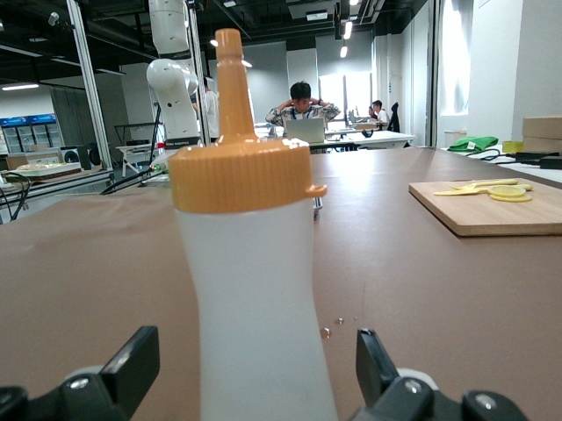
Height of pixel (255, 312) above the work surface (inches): 4.1
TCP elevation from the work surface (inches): 2.6
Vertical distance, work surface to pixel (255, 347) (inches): 3.5
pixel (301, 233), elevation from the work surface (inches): 5.0
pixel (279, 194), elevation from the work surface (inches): 5.6
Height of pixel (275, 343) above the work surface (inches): 3.6
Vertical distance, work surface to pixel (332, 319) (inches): 0.0
